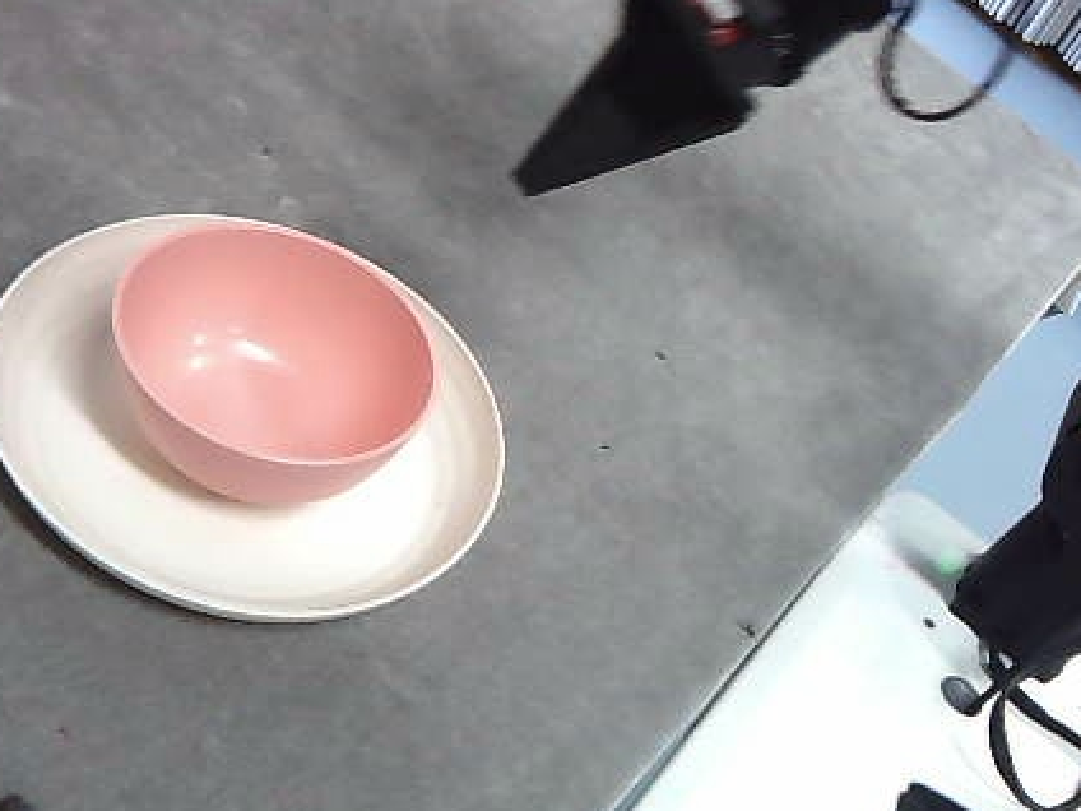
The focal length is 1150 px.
The vertical direction in the picture that takes the bowl seen at [279, 363] to the white plate seen at [335, 557] is down.
to get centred horizontally in the frame, the bowl seen at [279, 363] needs to go right.
